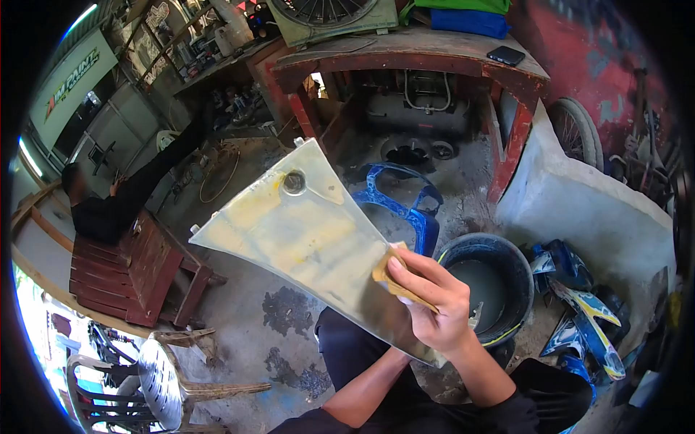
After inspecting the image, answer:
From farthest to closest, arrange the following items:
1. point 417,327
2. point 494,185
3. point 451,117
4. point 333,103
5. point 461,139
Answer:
point 333,103 → point 461,139 → point 451,117 → point 494,185 → point 417,327

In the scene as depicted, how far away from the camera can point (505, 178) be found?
650mm

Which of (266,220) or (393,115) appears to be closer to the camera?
(266,220)

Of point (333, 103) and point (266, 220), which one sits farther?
point (333, 103)

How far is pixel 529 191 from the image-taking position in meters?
0.482

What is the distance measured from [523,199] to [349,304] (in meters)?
0.652

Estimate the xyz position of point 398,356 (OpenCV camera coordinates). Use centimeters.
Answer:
(7.1, 20.0, 28.8)

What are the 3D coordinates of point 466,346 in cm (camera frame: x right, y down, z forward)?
(13.7, 14.7, 21.1)

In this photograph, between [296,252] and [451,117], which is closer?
[296,252]

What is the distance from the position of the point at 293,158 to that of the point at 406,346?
24.6cm

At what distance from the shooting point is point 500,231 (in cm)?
72.1

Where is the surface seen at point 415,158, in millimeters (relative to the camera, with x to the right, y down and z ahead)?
(319, -324, 1041)

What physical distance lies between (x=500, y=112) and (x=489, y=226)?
53.3 cm

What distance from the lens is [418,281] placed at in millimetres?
191

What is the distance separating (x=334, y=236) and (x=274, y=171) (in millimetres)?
64

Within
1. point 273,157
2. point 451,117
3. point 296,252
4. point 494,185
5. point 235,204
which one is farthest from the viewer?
point 273,157

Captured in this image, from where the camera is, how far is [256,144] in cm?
150.2

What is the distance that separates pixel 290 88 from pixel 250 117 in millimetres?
634

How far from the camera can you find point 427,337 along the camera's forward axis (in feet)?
0.661

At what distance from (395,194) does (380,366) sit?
83.2cm

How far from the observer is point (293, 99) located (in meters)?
0.671

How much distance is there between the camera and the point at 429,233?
25.76 inches

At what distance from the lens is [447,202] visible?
0.922m
